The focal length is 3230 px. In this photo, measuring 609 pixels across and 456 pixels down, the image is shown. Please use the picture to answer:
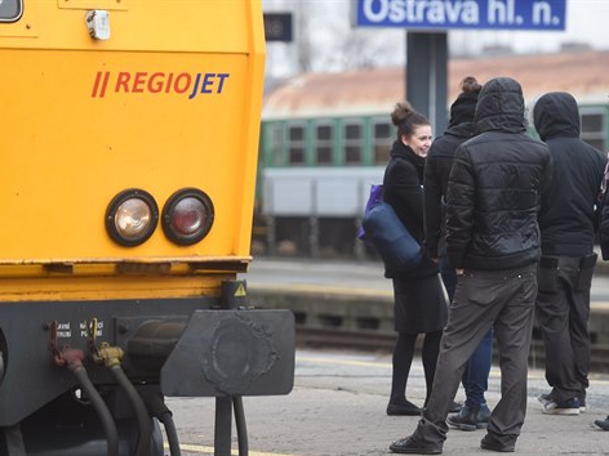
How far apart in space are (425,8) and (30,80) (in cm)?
2092

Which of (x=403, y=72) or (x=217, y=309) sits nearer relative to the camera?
(x=217, y=309)

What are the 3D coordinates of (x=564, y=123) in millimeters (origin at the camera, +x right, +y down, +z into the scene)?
(1506, -609, 18686)

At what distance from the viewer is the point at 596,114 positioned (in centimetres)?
5281

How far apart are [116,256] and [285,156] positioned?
52.3 meters

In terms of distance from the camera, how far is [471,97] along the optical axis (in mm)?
17859

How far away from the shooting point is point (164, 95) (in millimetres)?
12743

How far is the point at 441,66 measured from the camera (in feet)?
115

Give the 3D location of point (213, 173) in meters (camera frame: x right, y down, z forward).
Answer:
(-0.37, -0.22, 13.02)

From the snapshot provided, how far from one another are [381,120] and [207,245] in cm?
4692

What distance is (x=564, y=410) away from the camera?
1889 centimetres

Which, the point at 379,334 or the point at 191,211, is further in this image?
the point at 379,334

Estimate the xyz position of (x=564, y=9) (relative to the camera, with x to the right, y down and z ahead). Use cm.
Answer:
(274, -231, 3400)

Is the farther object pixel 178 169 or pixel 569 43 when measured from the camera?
pixel 569 43

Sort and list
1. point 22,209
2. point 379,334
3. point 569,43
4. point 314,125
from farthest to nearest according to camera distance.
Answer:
point 569,43 > point 314,125 > point 379,334 > point 22,209

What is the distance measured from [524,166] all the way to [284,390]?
3751 mm

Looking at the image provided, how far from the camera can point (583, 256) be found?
61.1 ft

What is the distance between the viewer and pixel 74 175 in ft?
40.9

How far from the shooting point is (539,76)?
56.7 m

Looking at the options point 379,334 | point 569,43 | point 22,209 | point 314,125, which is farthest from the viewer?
point 569,43

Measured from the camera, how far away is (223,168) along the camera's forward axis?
514 inches

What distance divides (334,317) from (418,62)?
585cm

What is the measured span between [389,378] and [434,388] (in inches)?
304
